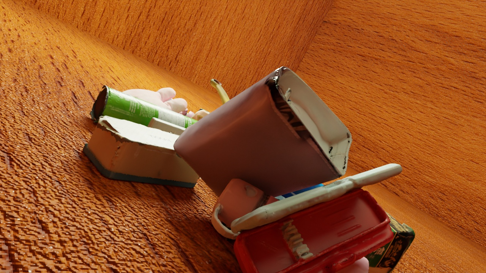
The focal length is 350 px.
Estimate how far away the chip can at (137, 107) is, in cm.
68.9
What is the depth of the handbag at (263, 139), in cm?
47.1
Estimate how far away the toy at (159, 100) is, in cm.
78.6
